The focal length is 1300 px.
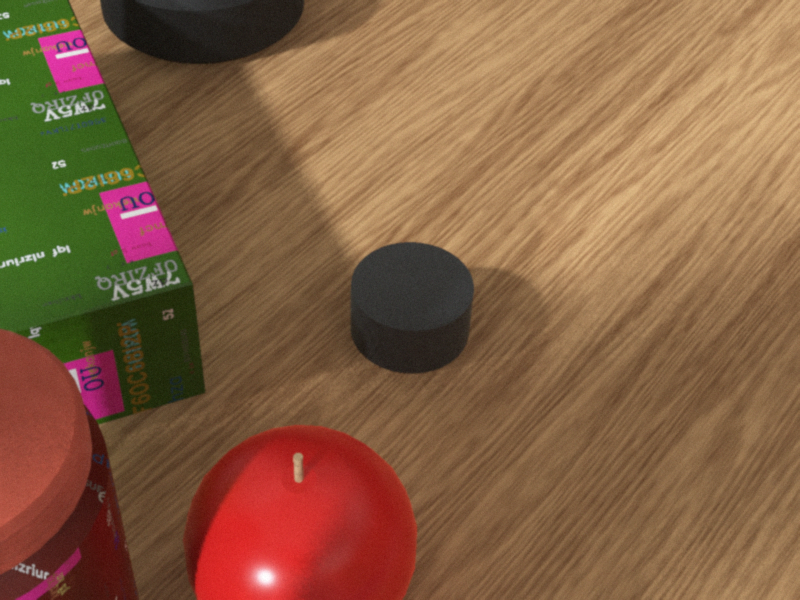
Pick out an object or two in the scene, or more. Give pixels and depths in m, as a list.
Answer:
- cap (411, 307): 0.458 m

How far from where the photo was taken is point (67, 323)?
40.7cm

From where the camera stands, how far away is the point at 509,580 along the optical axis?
0.411 m

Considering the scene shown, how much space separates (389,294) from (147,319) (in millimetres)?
89

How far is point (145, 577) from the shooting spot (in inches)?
16.03

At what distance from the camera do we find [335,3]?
2.046ft

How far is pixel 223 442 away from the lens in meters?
0.444

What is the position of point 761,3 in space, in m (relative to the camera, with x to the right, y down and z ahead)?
(0.176, -0.145, 0.636)

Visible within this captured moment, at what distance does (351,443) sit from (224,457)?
1.45 inches

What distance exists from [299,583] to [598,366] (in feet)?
0.548

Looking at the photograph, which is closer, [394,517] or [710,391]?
[394,517]

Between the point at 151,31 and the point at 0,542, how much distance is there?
34.3cm

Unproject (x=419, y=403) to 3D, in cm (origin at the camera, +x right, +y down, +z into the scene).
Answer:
(0.7, 3.6, 45.8)

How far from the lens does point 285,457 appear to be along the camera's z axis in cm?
36.5

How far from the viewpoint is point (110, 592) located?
0.323m

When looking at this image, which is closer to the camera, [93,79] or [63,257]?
[63,257]

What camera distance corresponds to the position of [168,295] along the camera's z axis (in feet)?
1.365

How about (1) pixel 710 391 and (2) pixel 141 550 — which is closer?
(2) pixel 141 550
